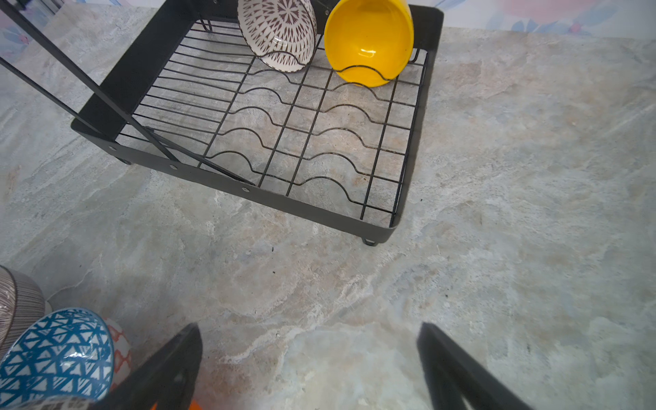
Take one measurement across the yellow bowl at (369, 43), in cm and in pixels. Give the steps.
Physical size ≈ 11.0 cm
Edge pixels: (324, 43), (413, 43)
Size in pixels = 413 − 324 = 89 px
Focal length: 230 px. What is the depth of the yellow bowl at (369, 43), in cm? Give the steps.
Distance from the camera = focal length × physical size ÷ size in pixels = 230 × 11.0 ÷ 89 = 28.4 cm
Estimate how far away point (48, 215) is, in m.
0.329
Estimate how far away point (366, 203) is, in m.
0.279
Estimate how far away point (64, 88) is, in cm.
42.3
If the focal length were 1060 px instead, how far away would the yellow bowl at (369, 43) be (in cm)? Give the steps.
Distance from the camera = focal length × physical size ÷ size in pixels = 1060 × 11.0 ÷ 89 = 131.0 cm
